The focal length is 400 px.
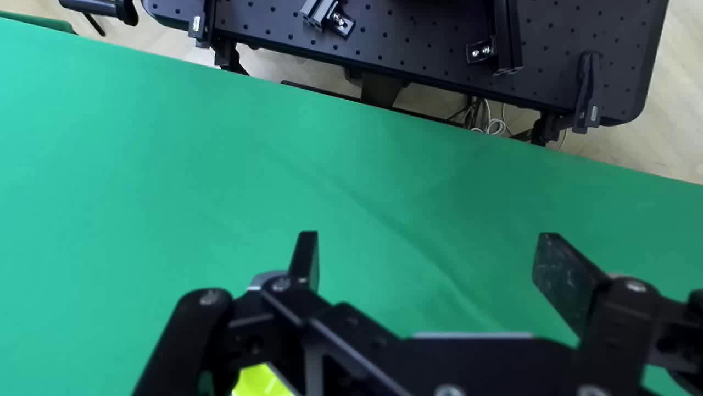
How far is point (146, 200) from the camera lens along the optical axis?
0.531 m

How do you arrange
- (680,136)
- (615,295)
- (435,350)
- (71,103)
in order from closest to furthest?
(435,350) < (615,295) < (71,103) < (680,136)

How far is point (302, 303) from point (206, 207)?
0.463m

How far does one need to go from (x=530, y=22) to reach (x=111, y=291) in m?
0.656

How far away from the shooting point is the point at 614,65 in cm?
53.4

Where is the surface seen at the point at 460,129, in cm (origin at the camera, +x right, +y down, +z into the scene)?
(14.2, -9.4, 53.5)

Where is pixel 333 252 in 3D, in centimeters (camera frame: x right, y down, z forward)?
(-2.7, 7.0, 53.4)

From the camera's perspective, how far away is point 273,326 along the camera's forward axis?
113 millimetres

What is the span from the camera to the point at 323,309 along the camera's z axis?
9.8cm

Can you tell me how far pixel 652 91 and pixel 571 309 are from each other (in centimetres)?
150.2

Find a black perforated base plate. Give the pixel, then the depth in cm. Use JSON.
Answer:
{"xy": [384, 40], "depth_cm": 53.2}

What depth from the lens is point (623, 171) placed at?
54.0 cm

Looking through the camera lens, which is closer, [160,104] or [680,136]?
[160,104]

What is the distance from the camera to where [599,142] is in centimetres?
129.1

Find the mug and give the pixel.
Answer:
(257, 382)

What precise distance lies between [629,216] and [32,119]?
80.0cm

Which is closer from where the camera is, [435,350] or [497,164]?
[435,350]

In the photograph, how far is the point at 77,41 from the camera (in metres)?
0.526

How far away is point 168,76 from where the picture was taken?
20.81 inches
